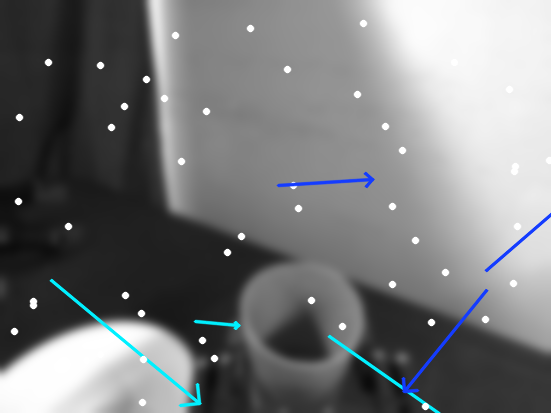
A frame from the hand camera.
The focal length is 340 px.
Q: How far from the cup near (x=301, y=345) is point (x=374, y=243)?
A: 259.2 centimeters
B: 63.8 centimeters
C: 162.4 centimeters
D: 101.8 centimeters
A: B
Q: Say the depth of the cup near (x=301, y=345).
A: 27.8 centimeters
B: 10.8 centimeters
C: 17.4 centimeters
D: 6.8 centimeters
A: C
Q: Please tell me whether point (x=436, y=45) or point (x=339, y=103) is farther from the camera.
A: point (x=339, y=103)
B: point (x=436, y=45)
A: A
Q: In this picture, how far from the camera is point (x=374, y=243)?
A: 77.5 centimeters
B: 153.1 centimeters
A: A
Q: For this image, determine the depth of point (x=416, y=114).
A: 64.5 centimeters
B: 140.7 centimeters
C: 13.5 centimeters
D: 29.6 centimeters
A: A
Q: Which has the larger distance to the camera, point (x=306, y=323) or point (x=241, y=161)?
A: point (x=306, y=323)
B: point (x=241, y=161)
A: B
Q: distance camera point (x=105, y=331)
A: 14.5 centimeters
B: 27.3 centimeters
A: B
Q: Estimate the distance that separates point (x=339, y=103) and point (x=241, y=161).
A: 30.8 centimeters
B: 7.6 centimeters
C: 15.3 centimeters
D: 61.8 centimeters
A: A
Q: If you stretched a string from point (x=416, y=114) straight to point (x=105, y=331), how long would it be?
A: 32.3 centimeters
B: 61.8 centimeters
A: B
